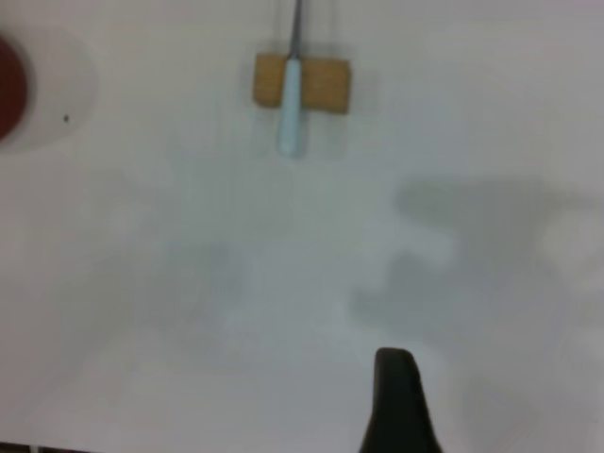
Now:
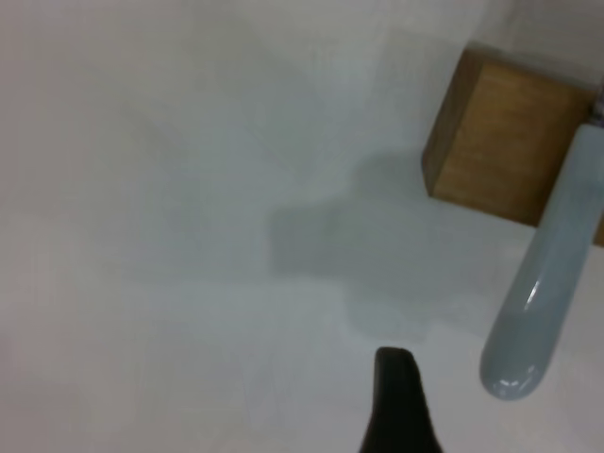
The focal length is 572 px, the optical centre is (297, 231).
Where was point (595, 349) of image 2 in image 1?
[358, 181]
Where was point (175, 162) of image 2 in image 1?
[171, 134]
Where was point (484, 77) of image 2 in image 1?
[267, 63]
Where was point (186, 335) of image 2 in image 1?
[181, 215]
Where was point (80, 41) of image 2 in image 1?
[132, 93]
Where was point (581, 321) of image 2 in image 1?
[348, 169]
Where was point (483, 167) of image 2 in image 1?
[274, 91]
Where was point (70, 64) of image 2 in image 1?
[128, 103]
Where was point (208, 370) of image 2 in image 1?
[192, 232]
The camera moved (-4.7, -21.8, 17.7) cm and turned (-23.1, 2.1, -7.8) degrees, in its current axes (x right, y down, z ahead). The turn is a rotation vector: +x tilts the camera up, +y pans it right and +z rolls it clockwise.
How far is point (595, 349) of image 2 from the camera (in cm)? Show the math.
In image 1: (358, 181)
Lens distortion: small
Corrected for the turn = (358, 181) rotated by (23.1, -2.1, 7.8) degrees = (367, -64)
Shift in y = -64 - 349 = -413 px
Pixels from centre = -64 - 231 = -295 px
Depth = (focal length * move down - pixels from centre * move ahead) / shift = (572 * (-21.8) - (-295) * 17.7) / (-413) = (-12469.6 - (-5221.5)) / (-413) = -7248.1 / (-413) = 17.5 cm
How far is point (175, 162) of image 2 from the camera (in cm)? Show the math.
In image 1: (171, 134)
Lens distortion: small
Corrected for the turn = (171, 134) rotated by (23.1, -2.1, 7.8) degrees = (159, -161)
Shift in y = -161 - 162 = -323 px
Pixels from centre = -161 - 231 = -392 px
Depth = (focal length * move down - pixels from centre * move ahead) / shift = (572 * (-21.8) - (-392) * 17.7) / (-323) = (-12469.6 - (-6938.4)) / (-323) = -5531.2 / (-323) = 17.1 cm
